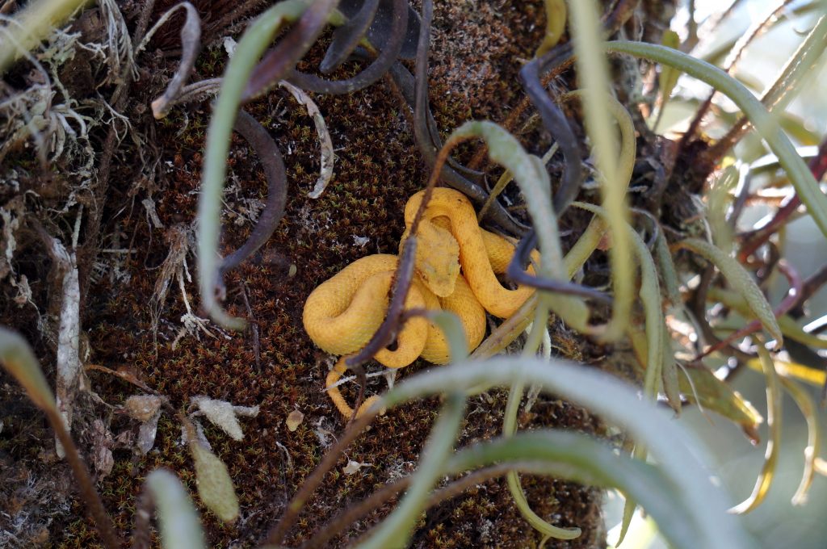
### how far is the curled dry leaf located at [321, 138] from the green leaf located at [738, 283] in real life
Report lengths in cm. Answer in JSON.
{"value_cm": 19.7}

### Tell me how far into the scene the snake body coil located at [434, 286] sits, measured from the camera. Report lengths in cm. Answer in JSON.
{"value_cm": 41.8}

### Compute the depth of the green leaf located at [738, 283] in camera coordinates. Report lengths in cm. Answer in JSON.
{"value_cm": 44.5}

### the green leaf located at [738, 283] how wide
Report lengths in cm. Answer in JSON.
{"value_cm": 0.9}

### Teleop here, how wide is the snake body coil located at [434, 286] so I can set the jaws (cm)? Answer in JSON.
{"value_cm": 6.7}

